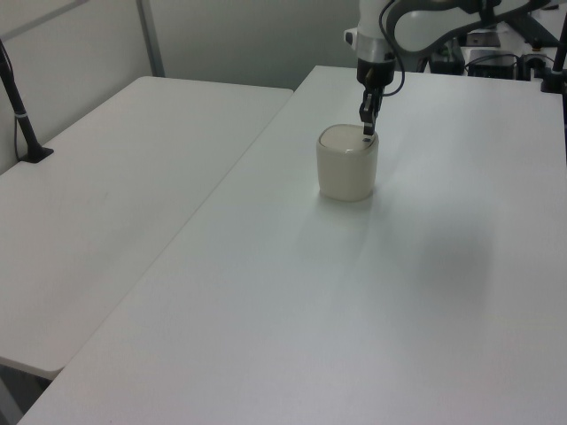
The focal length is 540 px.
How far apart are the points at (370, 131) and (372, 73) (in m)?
0.146
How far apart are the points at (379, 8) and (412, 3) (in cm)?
10.5
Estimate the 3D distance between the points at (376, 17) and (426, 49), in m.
0.135
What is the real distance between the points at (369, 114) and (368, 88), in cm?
5.3
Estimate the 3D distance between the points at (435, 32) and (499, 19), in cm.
9.7
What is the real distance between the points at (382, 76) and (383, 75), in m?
0.002
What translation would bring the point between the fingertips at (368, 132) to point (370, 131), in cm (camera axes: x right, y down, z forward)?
0.1, 0.1, -2.0
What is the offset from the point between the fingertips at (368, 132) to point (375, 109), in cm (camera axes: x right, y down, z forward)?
0.3, -3.9, -6.0
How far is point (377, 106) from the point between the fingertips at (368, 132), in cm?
8.0
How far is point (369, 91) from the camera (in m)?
1.085
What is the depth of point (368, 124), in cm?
116.2
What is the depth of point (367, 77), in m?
1.070
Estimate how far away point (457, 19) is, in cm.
85.9
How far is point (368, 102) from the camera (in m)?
1.090
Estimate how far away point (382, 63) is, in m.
1.051
